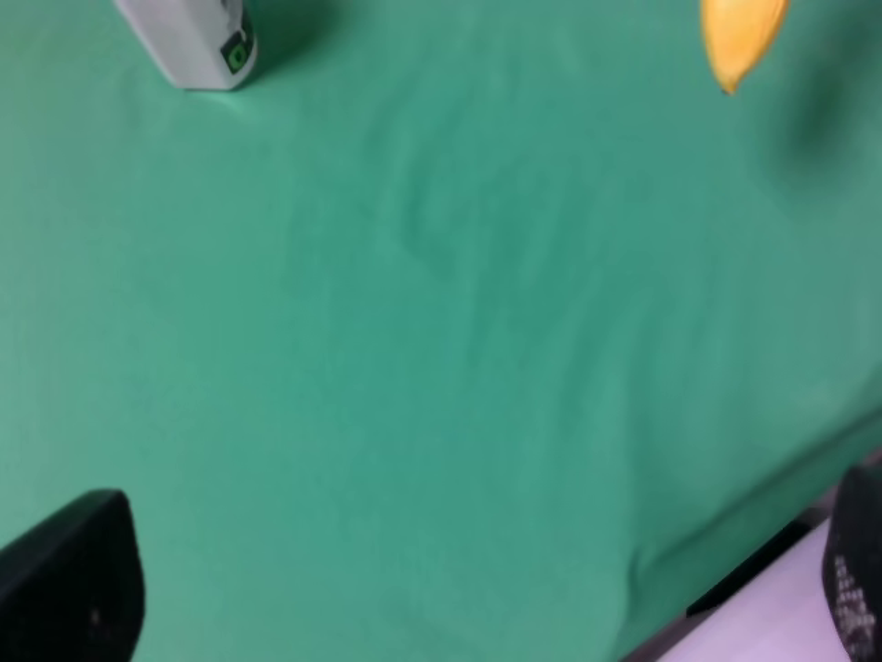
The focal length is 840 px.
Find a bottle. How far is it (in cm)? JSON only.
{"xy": [200, 42], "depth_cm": 45.2}
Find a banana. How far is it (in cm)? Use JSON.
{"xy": [739, 28], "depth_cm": 28.4}
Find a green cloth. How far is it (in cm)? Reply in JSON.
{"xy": [455, 334], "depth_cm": 46.0}
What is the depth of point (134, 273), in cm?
47.8
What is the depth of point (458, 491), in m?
0.443
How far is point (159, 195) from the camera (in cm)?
48.9
